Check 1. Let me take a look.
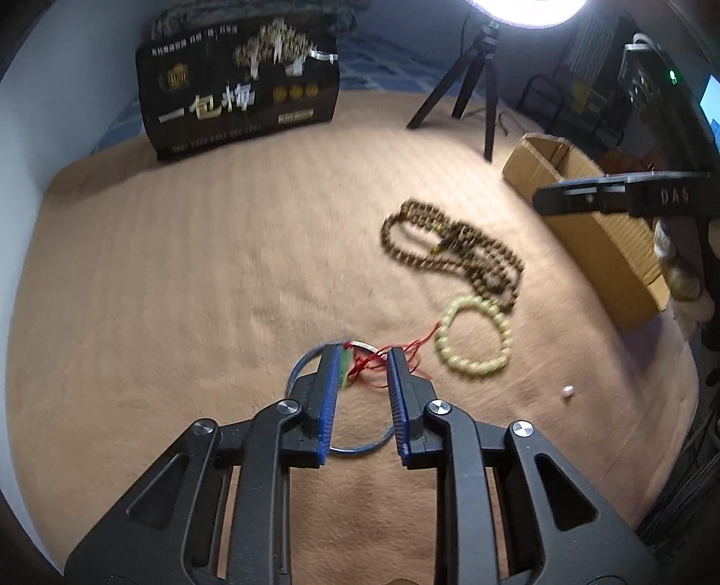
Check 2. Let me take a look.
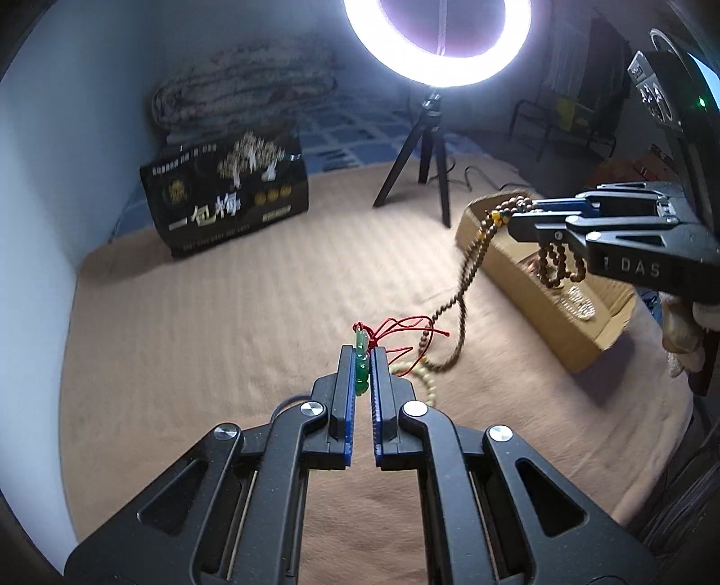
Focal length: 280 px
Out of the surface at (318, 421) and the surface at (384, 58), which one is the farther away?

The surface at (384, 58).

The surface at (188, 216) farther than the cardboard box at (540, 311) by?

Roughly 5.4 centimetres.

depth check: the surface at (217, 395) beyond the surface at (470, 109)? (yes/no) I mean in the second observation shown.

No.

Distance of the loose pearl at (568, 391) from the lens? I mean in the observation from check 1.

Roughly 16.2 centimetres.

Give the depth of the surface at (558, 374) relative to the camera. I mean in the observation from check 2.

Roughly 24.9 centimetres.

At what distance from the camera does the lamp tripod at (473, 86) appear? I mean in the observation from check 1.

Roughly 31.9 centimetres.

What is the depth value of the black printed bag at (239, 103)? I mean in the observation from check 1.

Roughly 23.9 centimetres.

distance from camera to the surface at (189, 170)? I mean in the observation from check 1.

Roughly 24.2 centimetres.

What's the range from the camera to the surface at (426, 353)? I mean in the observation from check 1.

Roughly 17.3 centimetres.

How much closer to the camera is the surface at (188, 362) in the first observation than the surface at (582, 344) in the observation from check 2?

7.1 centimetres.

